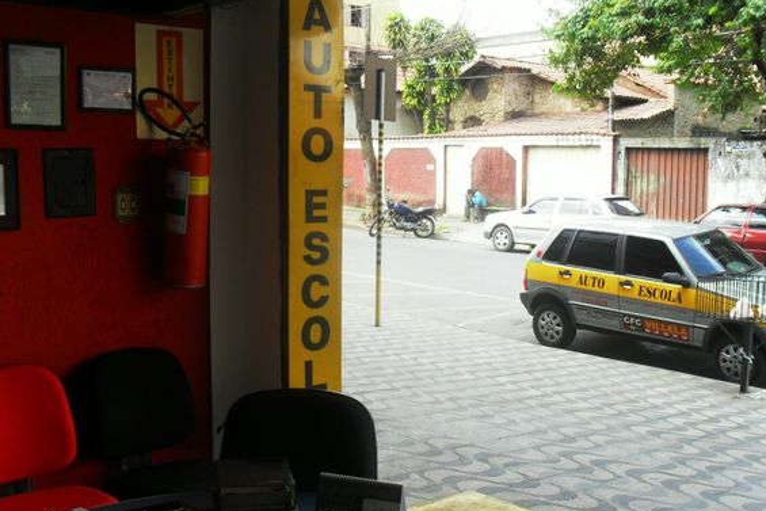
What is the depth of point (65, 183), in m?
3.518
